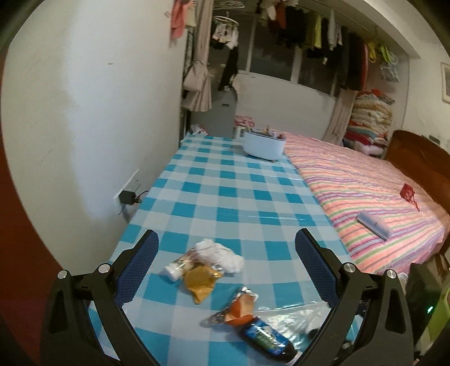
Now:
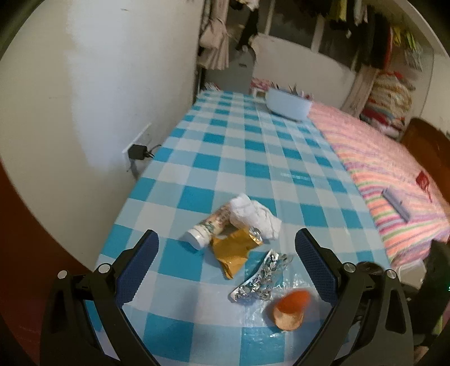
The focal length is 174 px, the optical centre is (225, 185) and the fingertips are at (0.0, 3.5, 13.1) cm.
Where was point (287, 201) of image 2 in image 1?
[252, 240]
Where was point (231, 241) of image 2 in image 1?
[198, 275]
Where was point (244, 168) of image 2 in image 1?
[215, 214]
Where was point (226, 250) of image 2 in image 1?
[195, 282]
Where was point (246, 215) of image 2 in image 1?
[209, 255]
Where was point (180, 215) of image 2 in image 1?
[160, 255]
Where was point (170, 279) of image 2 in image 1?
[152, 303]
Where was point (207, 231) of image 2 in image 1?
[180, 267]
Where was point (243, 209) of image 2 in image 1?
[206, 250]
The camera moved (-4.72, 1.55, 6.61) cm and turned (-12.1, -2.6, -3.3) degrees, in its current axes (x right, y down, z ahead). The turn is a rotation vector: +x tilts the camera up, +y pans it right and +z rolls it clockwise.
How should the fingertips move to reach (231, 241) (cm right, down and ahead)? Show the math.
Same point in image 1: (198, 275)
Lens distortion: too large to triangulate
Depth ≈ 19.8 cm
Right of the camera ≈ 0.6 cm
Down from the camera ≈ 6.7 cm
From the fingertips = (right, down, depth) - fingertips = (0.6, 6.7, 19.8) - (0.0, 3.5, 13.1) = (0.6, 3.2, 6.7) cm
Would the fingertips close on that exact spot? no
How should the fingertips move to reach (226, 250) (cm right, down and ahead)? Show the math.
Same point in image 1: (195, 282)
Lens distortion: too large to triangulate
Depth ≈ 20.4 cm
Right of the camera ≈ 0.1 cm
Down from the camera ≈ 8.2 cm
From the fingertips = (right, down, depth) - fingertips = (0.1, 8.2, 20.4) - (0.0, 3.5, 13.1) = (0.1, 4.7, 7.3) cm
Would the fingertips close on that exact spot? no
